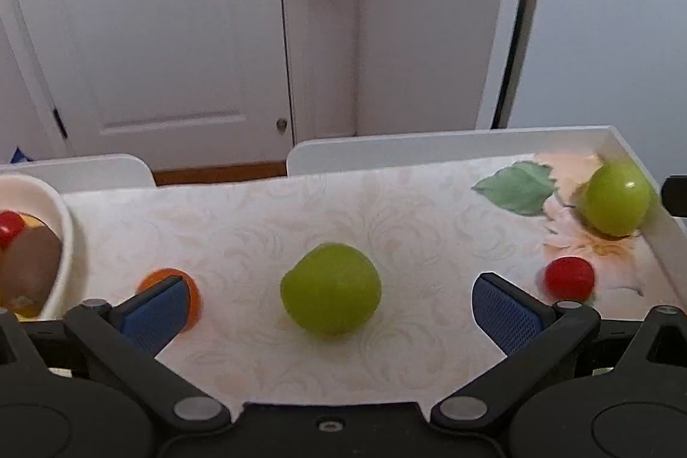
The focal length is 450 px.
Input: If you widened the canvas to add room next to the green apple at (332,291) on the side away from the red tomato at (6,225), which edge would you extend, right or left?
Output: Right
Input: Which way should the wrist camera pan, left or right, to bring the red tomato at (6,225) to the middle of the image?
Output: Left
